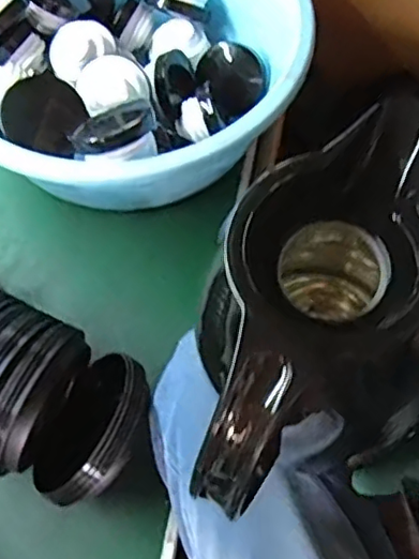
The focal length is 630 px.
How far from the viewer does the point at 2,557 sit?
1.708 feet

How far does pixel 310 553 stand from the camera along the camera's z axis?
15.79 inches

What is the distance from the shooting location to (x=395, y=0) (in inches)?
32.89

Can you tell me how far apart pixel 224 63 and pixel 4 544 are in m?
0.539

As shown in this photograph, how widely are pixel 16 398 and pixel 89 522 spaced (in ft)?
0.462

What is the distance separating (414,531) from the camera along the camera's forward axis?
0.503 metres

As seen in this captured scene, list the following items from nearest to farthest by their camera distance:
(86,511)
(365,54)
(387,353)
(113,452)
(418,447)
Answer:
(387,353)
(418,447)
(113,452)
(86,511)
(365,54)

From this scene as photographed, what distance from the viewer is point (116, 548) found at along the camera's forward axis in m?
0.527

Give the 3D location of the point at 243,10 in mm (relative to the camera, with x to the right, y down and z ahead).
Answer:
(39, -304, 697)

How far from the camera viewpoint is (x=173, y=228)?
674 mm

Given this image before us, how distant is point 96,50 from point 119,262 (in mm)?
220

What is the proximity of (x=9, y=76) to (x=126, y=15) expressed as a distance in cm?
18.4

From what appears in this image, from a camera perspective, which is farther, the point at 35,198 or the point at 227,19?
the point at 227,19

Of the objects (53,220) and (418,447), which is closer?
(418,447)

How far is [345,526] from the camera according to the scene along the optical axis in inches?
17.47

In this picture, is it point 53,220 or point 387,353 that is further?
point 53,220

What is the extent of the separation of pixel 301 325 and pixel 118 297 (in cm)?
42.4

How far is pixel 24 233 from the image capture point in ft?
2.085

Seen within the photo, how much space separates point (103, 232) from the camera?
65.1 centimetres

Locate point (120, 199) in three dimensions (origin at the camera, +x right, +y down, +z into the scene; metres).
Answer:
(-0.087, -0.078, 0.607)

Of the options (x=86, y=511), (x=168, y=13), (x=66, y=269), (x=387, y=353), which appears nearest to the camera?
(x=387, y=353)

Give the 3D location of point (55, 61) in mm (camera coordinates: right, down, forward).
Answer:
(-163, -230, 645)
